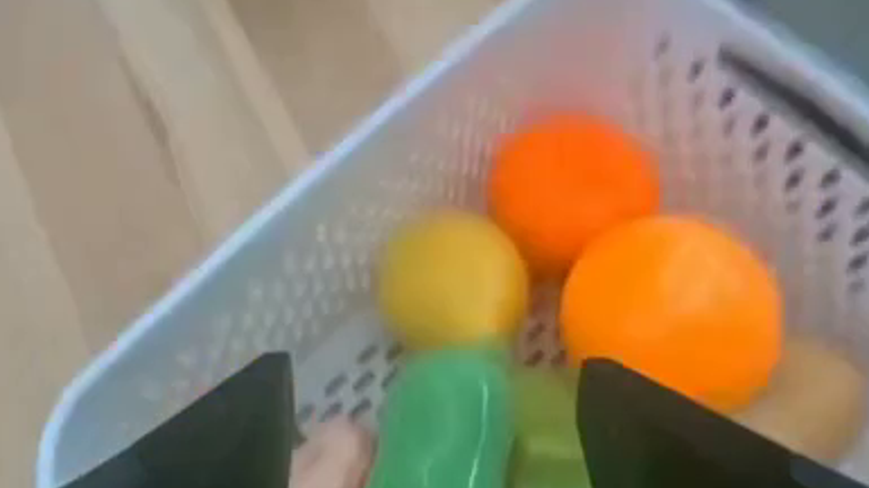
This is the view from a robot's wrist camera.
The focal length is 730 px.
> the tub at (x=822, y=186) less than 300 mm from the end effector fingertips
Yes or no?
yes
